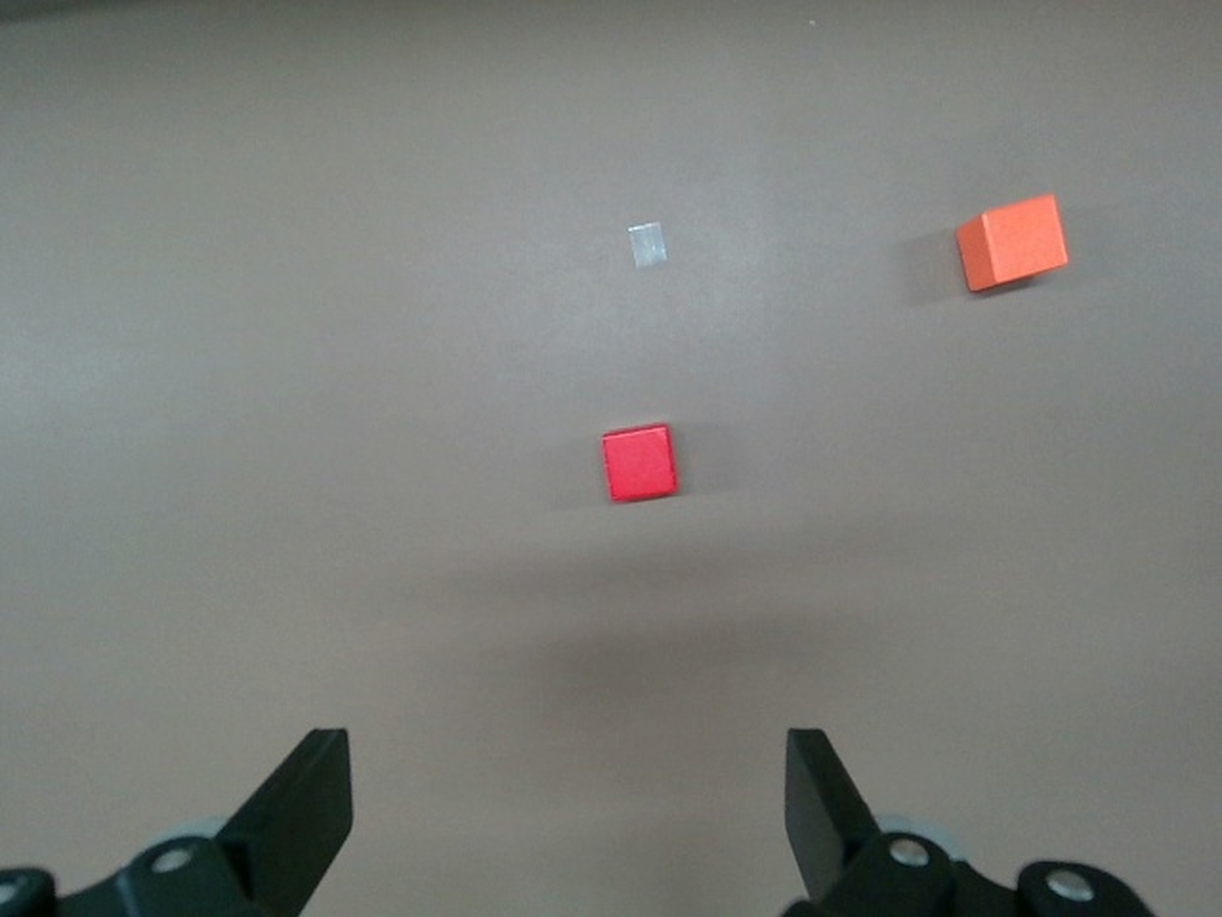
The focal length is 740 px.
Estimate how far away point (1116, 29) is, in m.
0.52
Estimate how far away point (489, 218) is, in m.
0.56
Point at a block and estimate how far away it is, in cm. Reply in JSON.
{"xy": [1016, 239], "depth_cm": 51.0}
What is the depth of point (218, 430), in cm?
59.7
